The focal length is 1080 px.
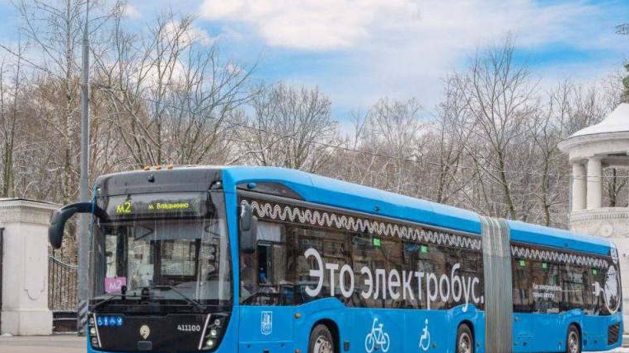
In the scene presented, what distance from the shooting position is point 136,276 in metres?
14.3

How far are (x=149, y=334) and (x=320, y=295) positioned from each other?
2.91 metres

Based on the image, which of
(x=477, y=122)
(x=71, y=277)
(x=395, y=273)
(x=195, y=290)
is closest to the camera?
(x=195, y=290)

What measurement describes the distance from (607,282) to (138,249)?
54.3 feet

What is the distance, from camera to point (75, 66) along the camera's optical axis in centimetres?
4069

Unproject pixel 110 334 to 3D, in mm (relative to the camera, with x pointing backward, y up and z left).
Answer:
(-14357, -2091, 2699)

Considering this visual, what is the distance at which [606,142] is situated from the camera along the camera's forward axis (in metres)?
47.2

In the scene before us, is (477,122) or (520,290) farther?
(477,122)

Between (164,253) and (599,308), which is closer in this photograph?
(164,253)

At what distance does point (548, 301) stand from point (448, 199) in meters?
34.6

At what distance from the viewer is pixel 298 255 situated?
50.8 feet

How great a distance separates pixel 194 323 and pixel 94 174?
1333 inches

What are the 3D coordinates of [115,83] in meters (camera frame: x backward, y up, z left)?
(-43.75, 3.73, 7.96)

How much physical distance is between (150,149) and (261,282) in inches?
1158

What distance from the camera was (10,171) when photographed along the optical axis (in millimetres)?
44403

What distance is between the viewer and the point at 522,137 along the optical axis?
196ft

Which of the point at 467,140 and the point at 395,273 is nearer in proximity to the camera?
the point at 395,273

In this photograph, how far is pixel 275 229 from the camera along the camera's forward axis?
15.1 meters

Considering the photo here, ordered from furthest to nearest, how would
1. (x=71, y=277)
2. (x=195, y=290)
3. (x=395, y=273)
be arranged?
(x=71, y=277) > (x=395, y=273) > (x=195, y=290)

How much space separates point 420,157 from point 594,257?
3799 centimetres

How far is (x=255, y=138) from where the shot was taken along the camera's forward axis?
5785 cm

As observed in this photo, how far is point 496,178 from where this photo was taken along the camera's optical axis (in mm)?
53278

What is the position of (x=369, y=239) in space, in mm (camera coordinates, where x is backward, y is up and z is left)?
(-17622, -1034, -900)
